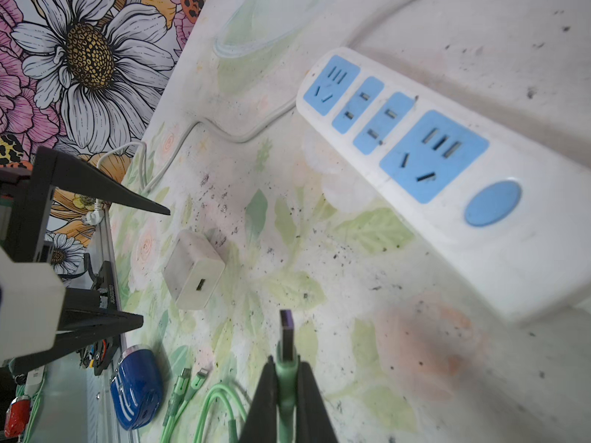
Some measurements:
For my depth test, please say which of the surface at (243, 22) and the surface at (508, 103) is the farther object.
Answer:
surface at (243, 22)
If I'm looking through this camera, how far away is the surface at (249, 368)? Use centimetres.
Answer:
19.0
Tell me if the surface at (181, 52) is nearer to the camera than 27 cm.
Answer:
No.
Distance of the surface at (160, 280) from the lens? Use centimetres.
Answer:
32.3
Are the camera and the surface at (121, 281) separated by more than 30 cm?
Answer:
Yes.
